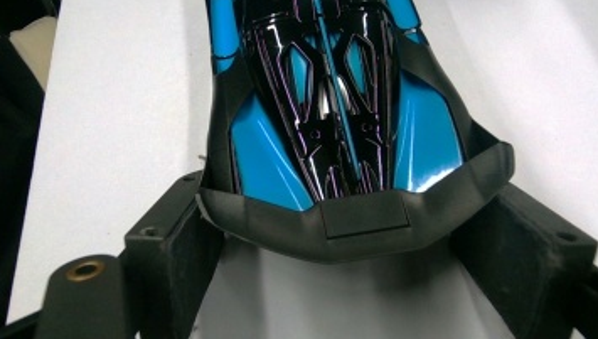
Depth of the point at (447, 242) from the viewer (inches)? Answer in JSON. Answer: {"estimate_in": 4.1}
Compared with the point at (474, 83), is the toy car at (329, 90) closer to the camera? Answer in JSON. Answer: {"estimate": true}
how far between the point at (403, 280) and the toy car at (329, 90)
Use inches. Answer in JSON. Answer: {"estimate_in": 2.2}
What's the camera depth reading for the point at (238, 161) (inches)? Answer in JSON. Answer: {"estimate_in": 3.0}
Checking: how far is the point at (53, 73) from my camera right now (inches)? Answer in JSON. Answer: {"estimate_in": 5.3}
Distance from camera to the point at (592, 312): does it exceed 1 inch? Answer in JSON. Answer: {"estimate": true}
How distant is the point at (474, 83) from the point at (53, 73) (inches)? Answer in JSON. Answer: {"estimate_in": 6.0}
